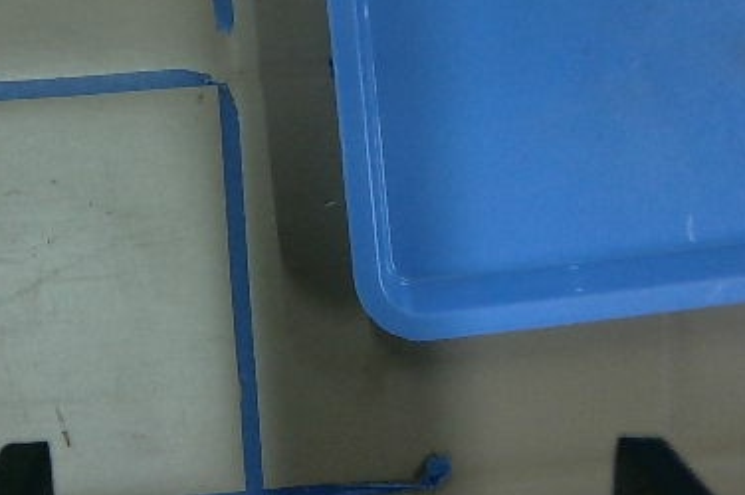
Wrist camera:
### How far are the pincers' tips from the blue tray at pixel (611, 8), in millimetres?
About 400 mm

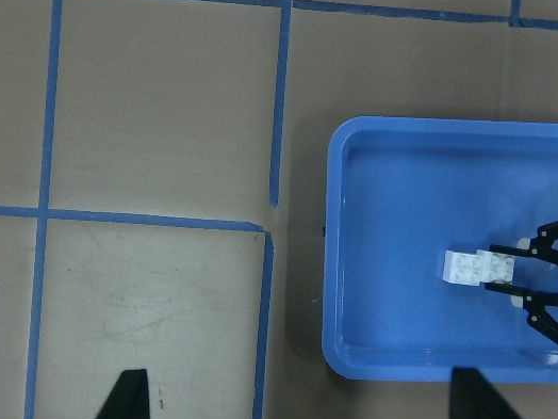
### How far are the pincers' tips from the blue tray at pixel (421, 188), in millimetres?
About 409 mm

